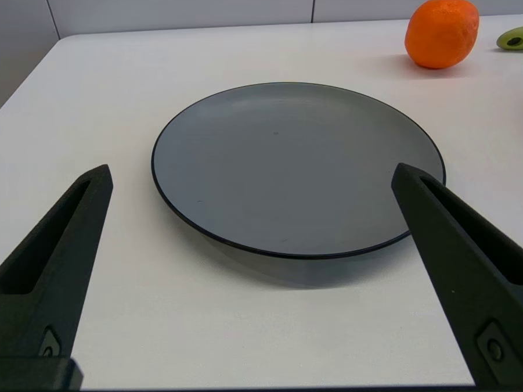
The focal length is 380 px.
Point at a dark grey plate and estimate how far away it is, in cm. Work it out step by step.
Position in the image: (298, 169)
Endpoints: (152, 170), (444, 170)
Span in the image = 444 - 152 = 292 px
Real span ≈ 21.5 cm
Distance from the camera = focal length × real span / span in the image = 380 × 21.5 / 292 = 28.0 cm
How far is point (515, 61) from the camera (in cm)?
45.6
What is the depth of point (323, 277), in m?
0.232
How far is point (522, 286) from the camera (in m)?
0.073
